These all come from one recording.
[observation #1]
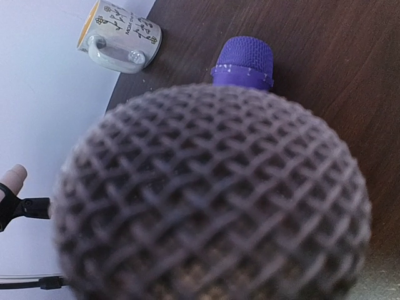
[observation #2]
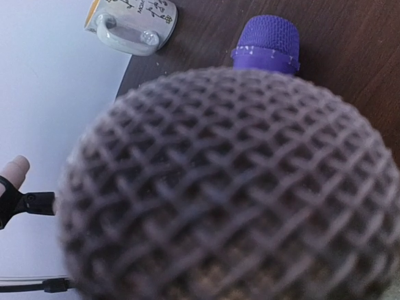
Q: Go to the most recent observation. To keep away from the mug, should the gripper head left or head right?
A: Right.
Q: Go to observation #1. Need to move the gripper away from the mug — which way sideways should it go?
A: Right.
